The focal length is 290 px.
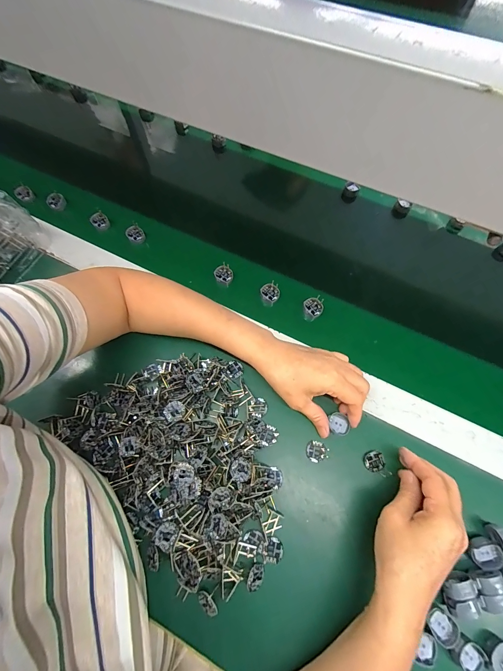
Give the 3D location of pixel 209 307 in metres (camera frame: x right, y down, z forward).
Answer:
(-0.051, -0.034, 0.348)

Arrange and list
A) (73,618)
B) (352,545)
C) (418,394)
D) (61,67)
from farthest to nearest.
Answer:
(418,394) > (352,545) > (73,618) > (61,67)

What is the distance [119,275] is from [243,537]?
338 mm

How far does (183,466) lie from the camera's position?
32.2cm

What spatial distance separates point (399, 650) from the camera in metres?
0.23

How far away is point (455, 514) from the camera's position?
0.26 meters

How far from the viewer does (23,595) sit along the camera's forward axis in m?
0.21

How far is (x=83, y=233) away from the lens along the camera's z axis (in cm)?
47.8

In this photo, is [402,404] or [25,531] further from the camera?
[402,404]

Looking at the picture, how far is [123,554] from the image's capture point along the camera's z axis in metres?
0.28

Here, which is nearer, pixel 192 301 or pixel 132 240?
pixel 192 301

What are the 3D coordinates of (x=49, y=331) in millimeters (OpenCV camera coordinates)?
(-186, -3, 263)

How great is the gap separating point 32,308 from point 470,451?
1.632 ft

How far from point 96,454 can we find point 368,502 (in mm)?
324

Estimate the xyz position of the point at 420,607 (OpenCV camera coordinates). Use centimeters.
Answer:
(14.0, 22.4, 23.6)

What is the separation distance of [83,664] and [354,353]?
0.41 meters

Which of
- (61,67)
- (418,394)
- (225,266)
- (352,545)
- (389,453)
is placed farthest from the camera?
(225,266)

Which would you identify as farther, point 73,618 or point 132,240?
point 132,240

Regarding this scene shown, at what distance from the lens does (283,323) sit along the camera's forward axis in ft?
1.43

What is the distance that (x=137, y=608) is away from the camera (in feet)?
0.86

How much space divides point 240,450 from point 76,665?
203mm

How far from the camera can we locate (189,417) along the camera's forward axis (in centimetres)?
35.5

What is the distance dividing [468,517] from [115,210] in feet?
2.21
